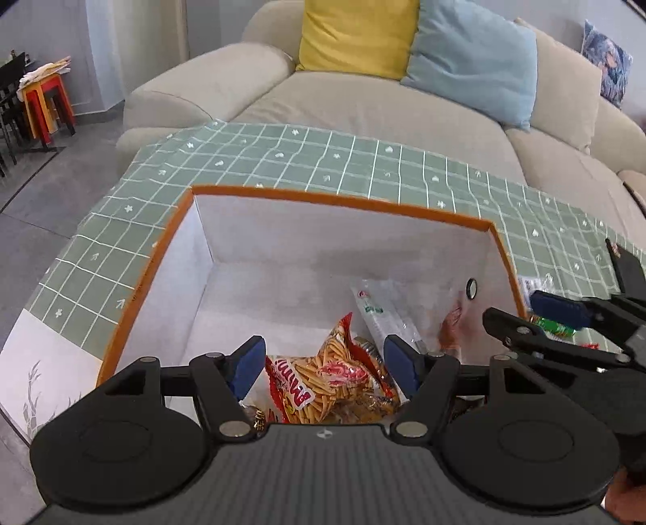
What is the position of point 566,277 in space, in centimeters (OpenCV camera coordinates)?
(39.8, 1.2, 37.8)

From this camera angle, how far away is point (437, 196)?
0.46 metres

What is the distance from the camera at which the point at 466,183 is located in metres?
0.50

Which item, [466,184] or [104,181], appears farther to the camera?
[104,181]

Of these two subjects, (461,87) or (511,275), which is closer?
(511,275)

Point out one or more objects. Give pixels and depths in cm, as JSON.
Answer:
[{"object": "beige sofa", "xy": [363, 105], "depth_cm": 65.7}, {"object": "yellow cushion", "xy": [359, 36], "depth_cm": 75.7}]

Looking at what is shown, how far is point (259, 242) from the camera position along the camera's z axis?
30.9 cm

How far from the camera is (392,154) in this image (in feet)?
1.75

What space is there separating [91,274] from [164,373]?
34.6cm

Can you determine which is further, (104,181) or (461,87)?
(104,181)

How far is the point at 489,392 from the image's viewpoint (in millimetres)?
70

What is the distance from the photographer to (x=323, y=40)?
0.78 m

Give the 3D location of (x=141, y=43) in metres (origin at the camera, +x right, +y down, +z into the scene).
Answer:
(-1.392, -1.721, 1.473)

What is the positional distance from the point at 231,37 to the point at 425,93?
39.27 inches

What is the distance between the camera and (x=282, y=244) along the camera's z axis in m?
0.31

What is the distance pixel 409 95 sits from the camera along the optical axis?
2.409 feet

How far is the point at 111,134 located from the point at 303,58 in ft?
4.55

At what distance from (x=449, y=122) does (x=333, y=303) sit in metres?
0.61
